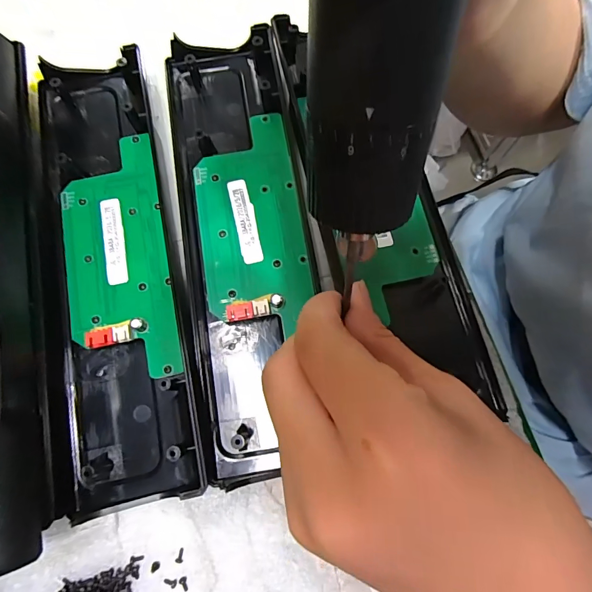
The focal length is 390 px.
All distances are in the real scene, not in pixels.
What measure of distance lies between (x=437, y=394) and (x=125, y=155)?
0.673 ft

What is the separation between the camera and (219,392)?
0.195 metres

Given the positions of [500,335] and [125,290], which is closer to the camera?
[125,290]

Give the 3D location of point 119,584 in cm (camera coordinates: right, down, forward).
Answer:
(-8.0, 13.0, 17.5)

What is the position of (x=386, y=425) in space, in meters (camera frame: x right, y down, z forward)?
(0.021, 0.031, 0.091)

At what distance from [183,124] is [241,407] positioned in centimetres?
17.1

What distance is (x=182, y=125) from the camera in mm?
235

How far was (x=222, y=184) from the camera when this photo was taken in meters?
0.215

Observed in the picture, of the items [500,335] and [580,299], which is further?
[500,335]

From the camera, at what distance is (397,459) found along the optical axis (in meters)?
0.085

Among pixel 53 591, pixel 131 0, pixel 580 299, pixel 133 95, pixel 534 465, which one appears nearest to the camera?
pixel 534 465

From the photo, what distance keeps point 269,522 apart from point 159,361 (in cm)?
9.3

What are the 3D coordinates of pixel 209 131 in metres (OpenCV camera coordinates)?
(-0.052, -0.099, 0.233)

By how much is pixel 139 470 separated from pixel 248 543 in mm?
62

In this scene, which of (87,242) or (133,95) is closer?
(87,242)

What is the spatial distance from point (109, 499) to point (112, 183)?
16.2 cm

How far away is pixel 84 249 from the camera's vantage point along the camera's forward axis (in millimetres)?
206

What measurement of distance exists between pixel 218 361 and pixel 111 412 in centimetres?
5.8

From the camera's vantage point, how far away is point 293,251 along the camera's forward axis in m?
0.205

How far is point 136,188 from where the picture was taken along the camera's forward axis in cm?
21.5

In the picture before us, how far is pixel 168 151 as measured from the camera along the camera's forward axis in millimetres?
232

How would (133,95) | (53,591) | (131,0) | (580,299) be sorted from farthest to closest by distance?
(131,0), (133,95), (580,299), (53,591)

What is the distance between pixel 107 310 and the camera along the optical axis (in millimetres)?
197
